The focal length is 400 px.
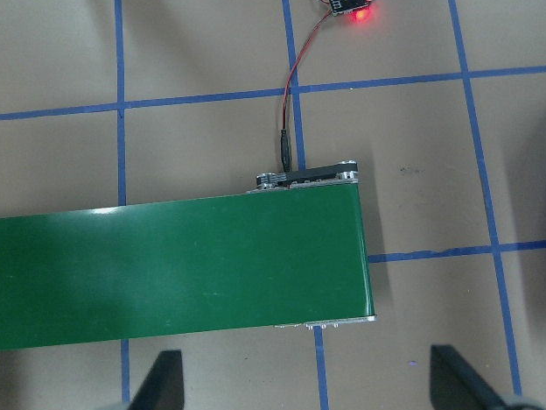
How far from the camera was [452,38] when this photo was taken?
55.3cm

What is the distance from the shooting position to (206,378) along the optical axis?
1.630 feet

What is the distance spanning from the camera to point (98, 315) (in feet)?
1.440

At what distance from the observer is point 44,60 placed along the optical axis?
1.829 feet

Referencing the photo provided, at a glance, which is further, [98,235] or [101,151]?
[101,151]

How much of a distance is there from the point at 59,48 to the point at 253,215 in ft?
1.220

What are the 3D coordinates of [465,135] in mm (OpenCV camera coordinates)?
(254, -92, 534)

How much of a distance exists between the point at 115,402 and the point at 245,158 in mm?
344

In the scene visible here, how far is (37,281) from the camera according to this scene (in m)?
0.446

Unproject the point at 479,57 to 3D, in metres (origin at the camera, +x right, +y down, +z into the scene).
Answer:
(0.281, -0.201, 0.549)

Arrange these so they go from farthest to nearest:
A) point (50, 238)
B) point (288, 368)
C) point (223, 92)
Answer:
1. point (223, 92)
2. point (288, 368)
3. point (50, 238)

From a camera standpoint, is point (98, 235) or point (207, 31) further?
point (207, 31)

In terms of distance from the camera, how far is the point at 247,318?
436 millimetres

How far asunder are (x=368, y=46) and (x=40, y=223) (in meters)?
0.469

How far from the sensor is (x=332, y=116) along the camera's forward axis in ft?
1.772

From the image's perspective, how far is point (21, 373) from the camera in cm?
50.0

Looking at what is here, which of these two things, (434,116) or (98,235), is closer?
(98,235)

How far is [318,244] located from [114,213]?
232 millimetres

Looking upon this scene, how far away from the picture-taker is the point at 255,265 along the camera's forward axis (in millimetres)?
446

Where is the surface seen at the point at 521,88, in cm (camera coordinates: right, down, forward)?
(33.4, -15.6, 54.2)

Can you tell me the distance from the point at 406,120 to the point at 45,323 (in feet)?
1.633

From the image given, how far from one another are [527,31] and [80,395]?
75.5 cm

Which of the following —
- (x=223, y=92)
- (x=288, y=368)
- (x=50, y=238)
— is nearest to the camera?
(x=50, y=238)
